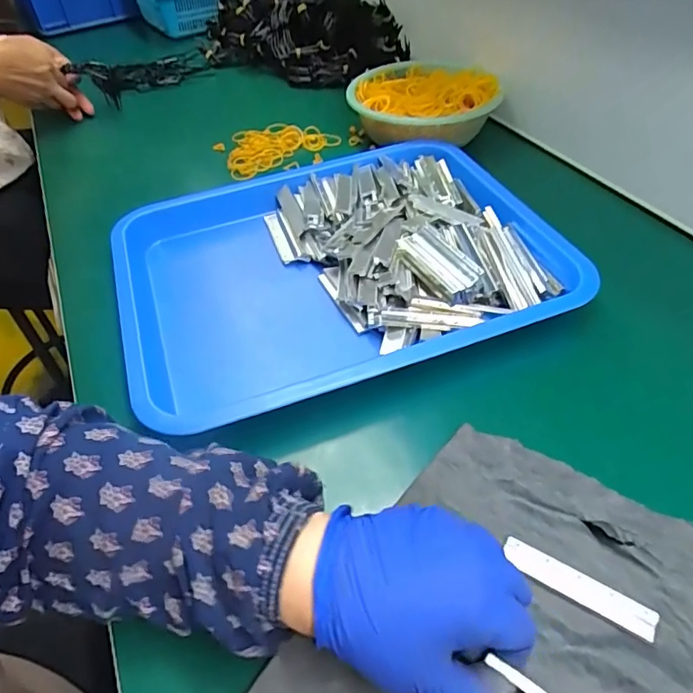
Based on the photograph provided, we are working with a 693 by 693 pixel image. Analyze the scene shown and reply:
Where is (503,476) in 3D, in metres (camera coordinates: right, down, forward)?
(0.104, 0.086, 0.354)

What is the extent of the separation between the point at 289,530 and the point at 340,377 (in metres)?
0.14

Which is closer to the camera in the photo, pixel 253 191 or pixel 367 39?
pixel 253 191

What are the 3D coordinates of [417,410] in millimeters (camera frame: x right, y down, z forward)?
(54, 49, 410)

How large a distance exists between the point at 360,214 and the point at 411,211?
5.1cm

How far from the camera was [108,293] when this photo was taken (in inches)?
33.64

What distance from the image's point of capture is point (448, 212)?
1.722ft

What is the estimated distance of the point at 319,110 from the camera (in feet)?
2.70

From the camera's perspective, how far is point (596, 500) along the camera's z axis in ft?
1.13

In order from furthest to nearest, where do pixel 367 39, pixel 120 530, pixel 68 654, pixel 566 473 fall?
1. pixel 367 39
2. pixel 68 654
3. pixel 566 473
4. pixel 120 530

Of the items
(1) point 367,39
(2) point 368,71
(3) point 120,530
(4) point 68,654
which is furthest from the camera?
(1) point 367,39

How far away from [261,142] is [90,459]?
0.53 metres

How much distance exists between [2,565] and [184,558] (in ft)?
0.31

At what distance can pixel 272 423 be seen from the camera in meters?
0.39

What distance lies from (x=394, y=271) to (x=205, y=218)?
23.1cm

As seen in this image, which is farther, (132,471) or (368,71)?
(368,71)

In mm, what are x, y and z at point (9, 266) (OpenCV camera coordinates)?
(-496, -119, 751)

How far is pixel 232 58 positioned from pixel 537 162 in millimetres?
578

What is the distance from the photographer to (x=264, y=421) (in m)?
0.39

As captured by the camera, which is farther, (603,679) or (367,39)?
(367,39)

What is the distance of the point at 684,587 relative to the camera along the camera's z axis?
30.5cm

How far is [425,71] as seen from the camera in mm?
694

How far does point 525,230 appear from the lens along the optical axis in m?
0.49
